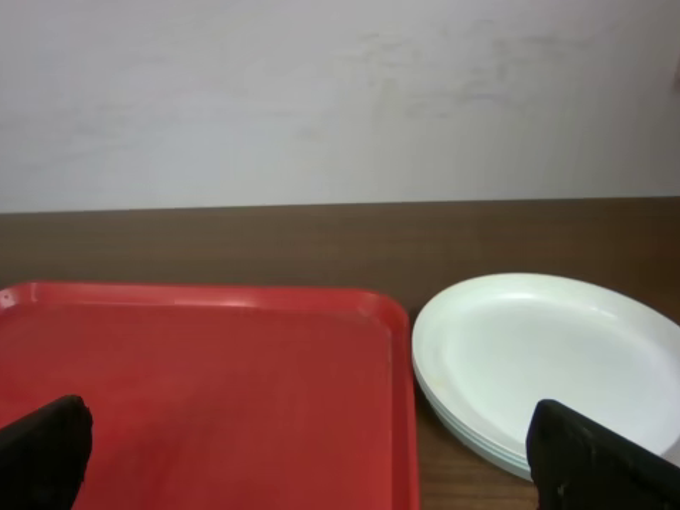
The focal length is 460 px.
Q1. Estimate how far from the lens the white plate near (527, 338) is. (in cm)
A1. about 35.0 cm

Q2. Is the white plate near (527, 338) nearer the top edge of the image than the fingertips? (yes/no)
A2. yes

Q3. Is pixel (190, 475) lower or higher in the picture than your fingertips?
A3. lower

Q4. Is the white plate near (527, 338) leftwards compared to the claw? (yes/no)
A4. no

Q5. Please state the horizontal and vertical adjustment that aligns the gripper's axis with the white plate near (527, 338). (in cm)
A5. right: 16.7 cm / down: 13.4 cm

